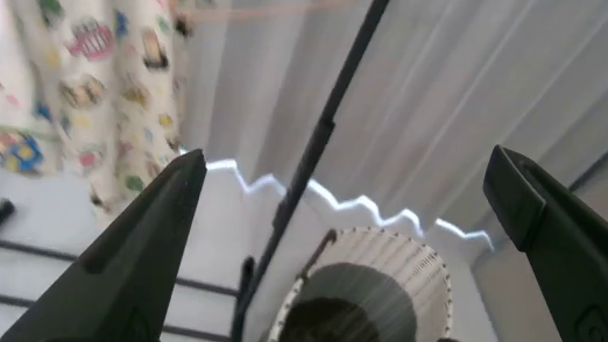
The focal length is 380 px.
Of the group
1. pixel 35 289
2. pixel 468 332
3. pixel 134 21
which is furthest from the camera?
pixel 468 332

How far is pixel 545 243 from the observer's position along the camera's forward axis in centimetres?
15.6

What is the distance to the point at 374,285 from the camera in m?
1.022

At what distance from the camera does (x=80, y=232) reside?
1.117 m

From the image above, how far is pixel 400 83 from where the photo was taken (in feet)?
3.857

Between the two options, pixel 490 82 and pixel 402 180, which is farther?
pixel 402 180

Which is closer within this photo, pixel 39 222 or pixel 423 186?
pixel 39 222

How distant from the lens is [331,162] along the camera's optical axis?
4.663ft

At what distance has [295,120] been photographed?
4.205 ft

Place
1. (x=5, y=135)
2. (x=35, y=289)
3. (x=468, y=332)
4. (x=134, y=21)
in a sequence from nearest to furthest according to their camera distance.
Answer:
(x=5, y=135) < (x=134, y=21) < (x=35, y=289) < (x=468, y=332)

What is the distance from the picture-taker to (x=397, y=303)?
100.5 cm

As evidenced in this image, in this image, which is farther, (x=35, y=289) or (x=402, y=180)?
(x=402, y=180)

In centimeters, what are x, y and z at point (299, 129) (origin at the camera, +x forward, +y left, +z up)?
(130.3, 1.5, 14.4)

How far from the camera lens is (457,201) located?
152.8 centimetres

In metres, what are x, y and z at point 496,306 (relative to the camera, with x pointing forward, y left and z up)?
(1.398, -0.723, -0.509)

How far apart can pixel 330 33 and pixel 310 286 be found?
0.699m

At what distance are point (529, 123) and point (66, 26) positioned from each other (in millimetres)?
1312

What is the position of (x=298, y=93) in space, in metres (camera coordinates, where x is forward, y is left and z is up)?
(1.209, 0.017, 0.248)

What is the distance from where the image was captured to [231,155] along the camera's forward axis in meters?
1.430

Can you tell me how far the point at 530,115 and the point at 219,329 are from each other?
117.2cm

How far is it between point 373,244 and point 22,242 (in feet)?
3.074

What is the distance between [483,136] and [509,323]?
677 mm

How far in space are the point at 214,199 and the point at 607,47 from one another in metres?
1.315
